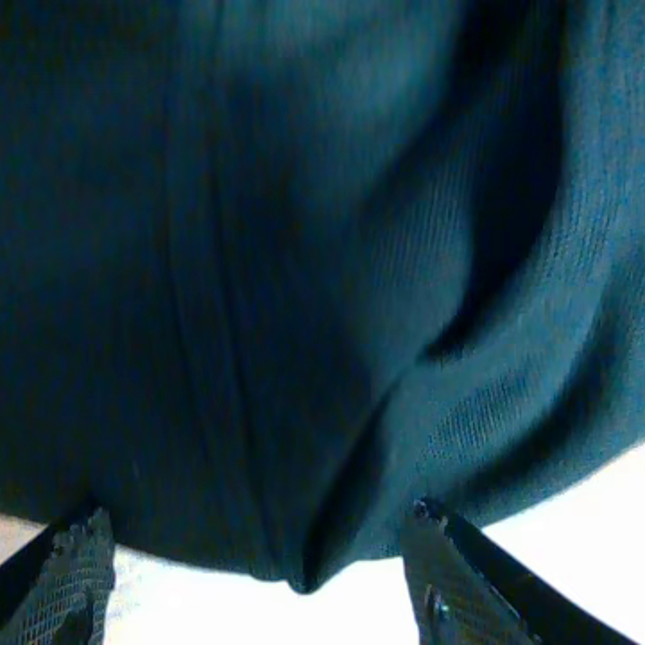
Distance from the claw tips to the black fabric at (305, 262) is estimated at 2 inches.
